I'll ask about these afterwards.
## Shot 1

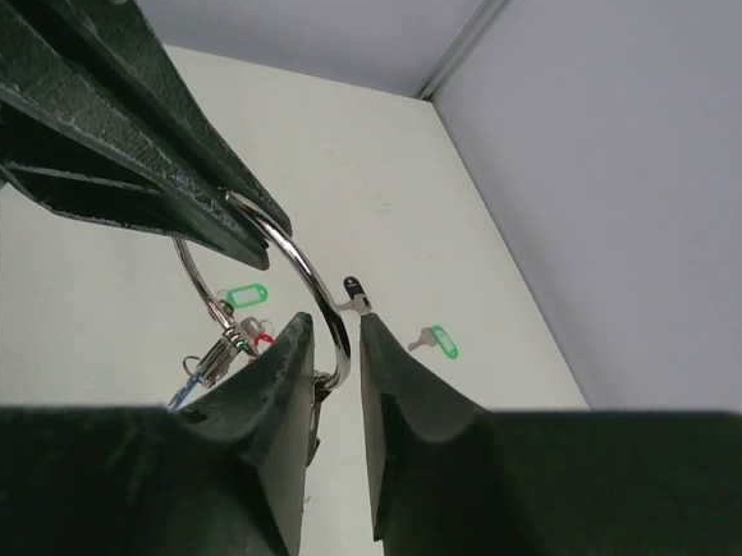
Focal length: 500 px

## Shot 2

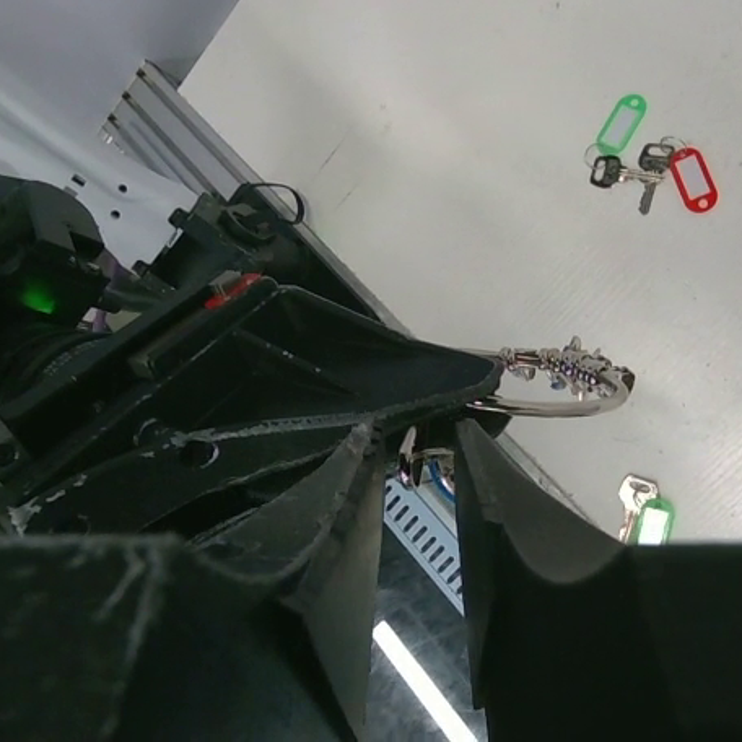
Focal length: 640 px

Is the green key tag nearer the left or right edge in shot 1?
left

